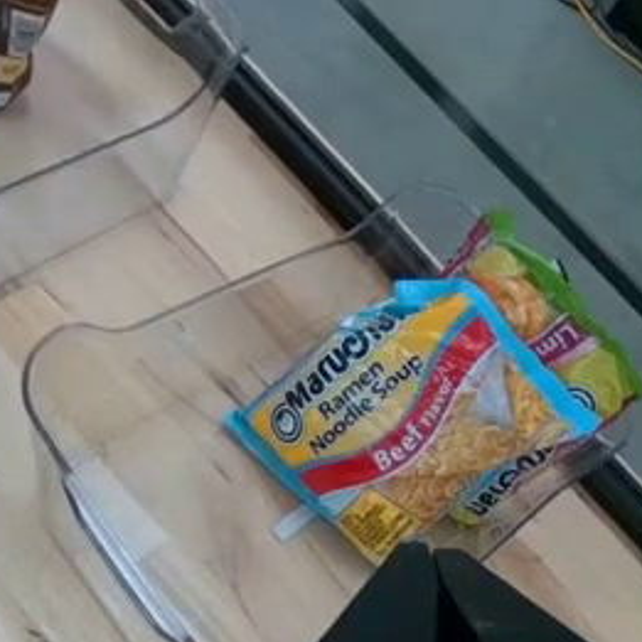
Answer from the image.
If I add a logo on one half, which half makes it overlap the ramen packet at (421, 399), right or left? right
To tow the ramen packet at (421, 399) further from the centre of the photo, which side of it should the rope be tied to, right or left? right
